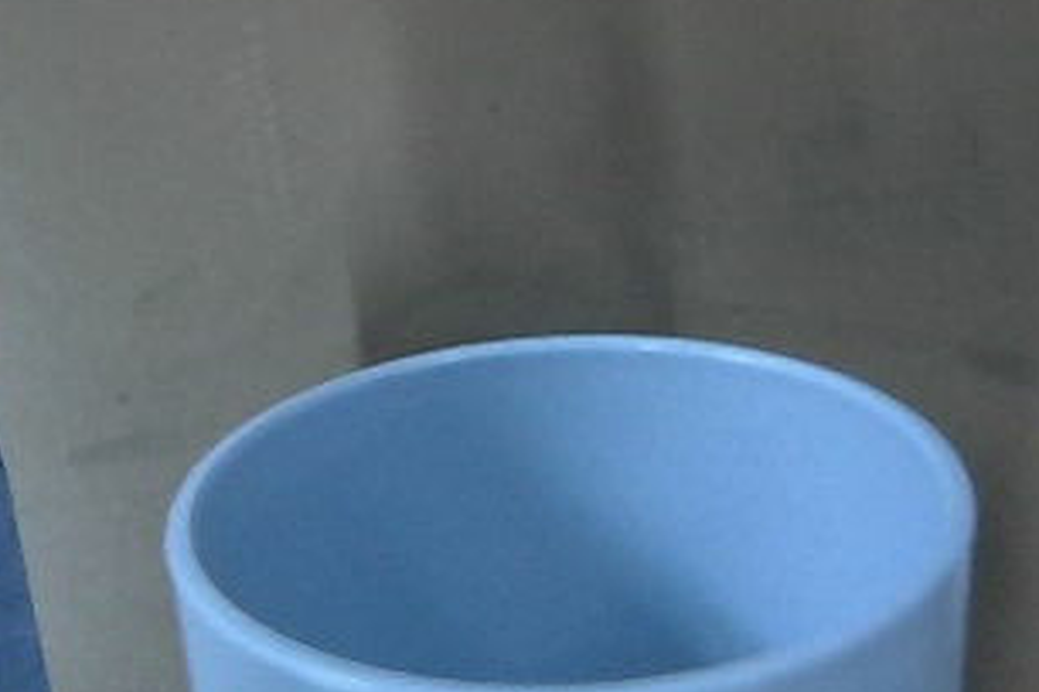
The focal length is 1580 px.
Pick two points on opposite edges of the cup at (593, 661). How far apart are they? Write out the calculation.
Actual size ~ 7.4 cm
Edges: (189, 661), (962, 661)
Size in the image = 962 - 189 = 773 px
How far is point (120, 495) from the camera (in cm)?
19.9
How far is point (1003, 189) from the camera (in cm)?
19.6
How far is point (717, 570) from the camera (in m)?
0.191
